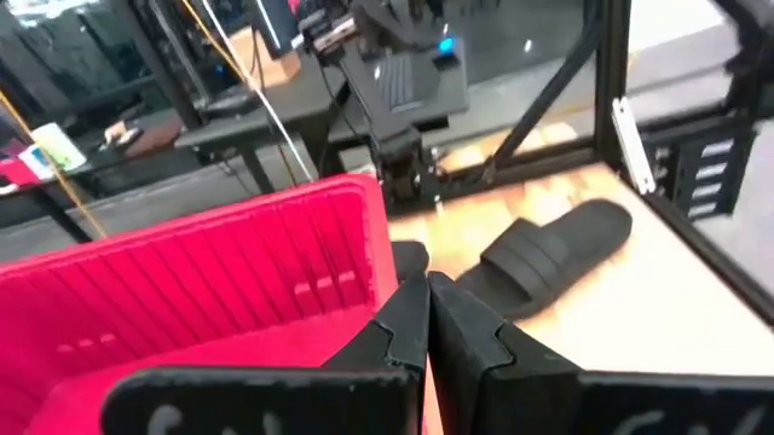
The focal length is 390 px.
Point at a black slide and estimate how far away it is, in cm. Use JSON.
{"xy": [538, 259], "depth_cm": 48.6}
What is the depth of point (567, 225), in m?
0.557
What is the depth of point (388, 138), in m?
0.635
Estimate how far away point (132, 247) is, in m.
0.481
